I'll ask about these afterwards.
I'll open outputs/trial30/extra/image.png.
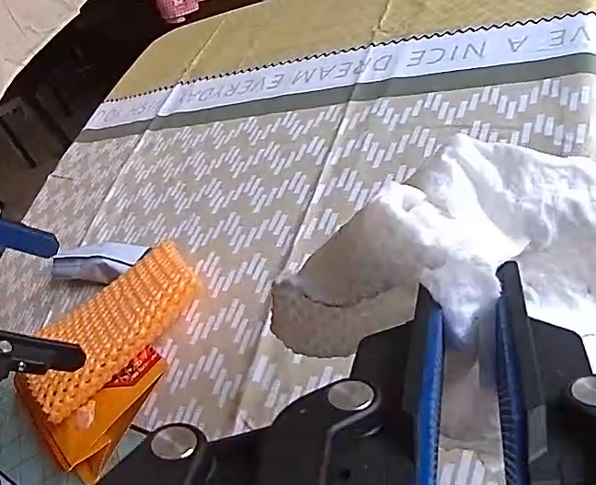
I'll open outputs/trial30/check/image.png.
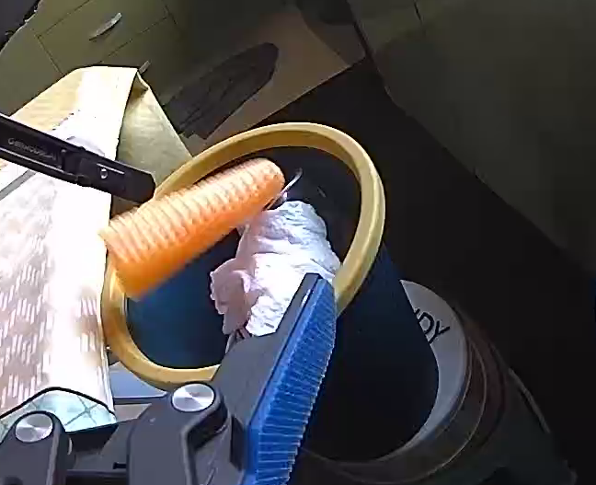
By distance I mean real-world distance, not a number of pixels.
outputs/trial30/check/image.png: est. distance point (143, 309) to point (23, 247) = 12.5 cm
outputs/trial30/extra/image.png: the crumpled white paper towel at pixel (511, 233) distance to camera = 12.5 cm
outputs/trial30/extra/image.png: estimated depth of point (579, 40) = 33.8 cm
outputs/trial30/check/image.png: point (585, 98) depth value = 53.0 cm
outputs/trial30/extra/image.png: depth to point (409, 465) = 7.0 cm
